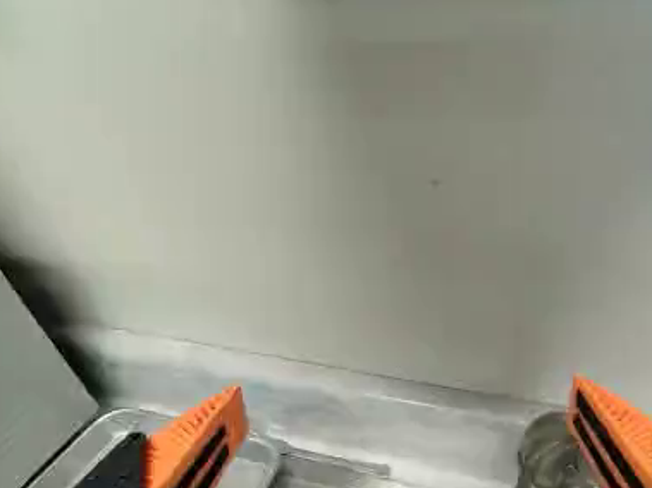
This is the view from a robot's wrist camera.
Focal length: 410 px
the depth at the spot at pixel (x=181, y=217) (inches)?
Around 15.5 in.

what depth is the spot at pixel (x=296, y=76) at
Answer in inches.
It's roughly 11.3 in from the lens.

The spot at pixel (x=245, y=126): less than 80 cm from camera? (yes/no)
yes

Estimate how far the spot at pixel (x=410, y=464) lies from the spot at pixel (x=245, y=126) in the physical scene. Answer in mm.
I get 348 mm.

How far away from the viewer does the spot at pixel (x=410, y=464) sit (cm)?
It's 39.2 cm away.

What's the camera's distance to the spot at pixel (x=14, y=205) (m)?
The depth is 0.478 m.

